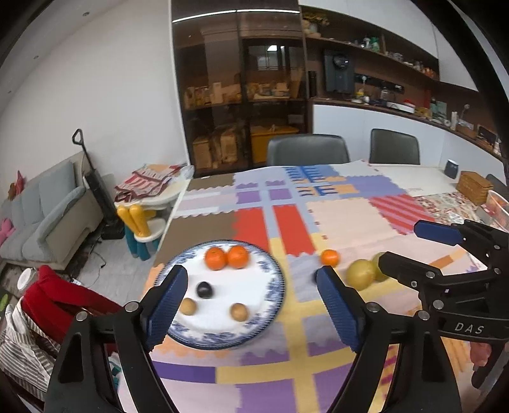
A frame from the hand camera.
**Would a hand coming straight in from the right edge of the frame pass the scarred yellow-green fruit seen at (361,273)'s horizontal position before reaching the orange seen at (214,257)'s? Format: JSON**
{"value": "yes"}

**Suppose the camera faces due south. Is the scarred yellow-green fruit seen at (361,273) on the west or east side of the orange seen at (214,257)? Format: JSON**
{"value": "west"}

